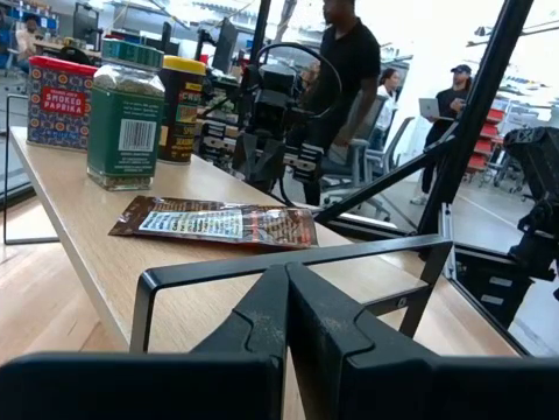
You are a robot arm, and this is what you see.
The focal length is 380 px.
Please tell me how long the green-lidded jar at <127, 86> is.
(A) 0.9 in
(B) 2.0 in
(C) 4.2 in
C
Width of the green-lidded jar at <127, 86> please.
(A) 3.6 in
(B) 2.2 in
B
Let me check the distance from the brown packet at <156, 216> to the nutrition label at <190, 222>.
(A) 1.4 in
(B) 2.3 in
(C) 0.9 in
C
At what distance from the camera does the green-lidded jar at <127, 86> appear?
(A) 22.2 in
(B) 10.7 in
B
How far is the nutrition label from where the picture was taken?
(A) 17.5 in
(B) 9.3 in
B
